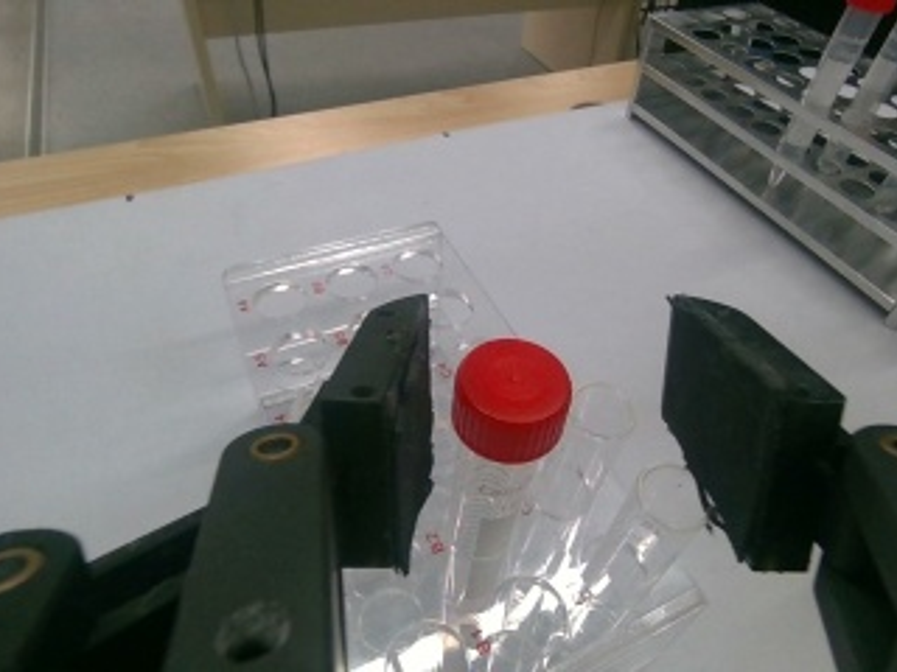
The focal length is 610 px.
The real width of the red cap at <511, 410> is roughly 1.9 cm.
